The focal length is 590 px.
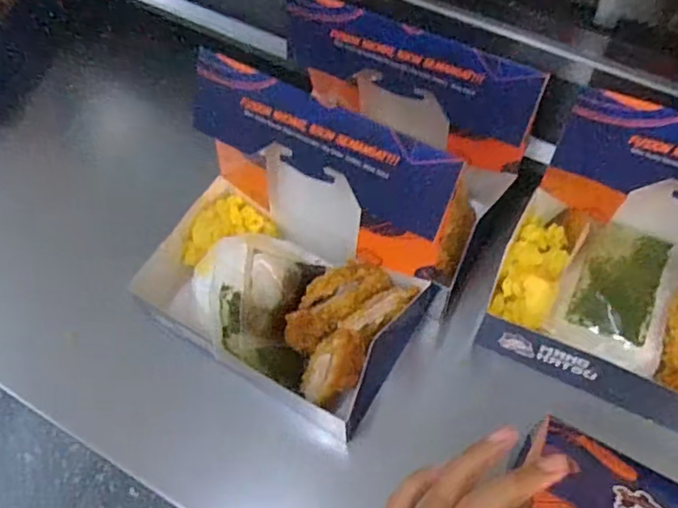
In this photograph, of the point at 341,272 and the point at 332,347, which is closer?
the point at 332,347

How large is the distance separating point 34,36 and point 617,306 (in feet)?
2.167

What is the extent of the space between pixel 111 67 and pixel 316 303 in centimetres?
52.9

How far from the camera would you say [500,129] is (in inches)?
14.01

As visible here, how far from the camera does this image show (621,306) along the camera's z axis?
1.235 ft

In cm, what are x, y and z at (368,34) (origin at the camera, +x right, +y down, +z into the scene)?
(1.9, -13.9, 37.1)

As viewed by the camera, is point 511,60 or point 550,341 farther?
point 550,341

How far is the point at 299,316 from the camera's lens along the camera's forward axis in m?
0.390

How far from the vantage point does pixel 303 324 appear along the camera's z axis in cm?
39.0

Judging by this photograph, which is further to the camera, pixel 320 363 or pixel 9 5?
pixel 9 5

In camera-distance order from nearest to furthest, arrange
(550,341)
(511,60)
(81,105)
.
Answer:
1. (511,60)
2. (550,341)
3. (81,105)

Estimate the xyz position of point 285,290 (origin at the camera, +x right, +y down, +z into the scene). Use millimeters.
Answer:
(-37, 25, 403)

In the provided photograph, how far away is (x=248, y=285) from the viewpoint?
374 mm

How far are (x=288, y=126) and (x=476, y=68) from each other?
11.7 cm

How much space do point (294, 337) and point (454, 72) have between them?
0.197 metres

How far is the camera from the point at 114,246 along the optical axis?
84.0cm

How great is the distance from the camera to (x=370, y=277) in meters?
0.410

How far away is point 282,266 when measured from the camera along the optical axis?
403mm

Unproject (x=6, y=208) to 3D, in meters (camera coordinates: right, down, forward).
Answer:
(-0.417, -0.057, 0.733)

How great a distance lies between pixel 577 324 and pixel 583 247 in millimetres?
57

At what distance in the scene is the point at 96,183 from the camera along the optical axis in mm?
803

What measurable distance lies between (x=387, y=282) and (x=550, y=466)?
7.22 inches

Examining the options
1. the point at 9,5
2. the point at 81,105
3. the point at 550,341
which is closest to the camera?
the point at 550,341
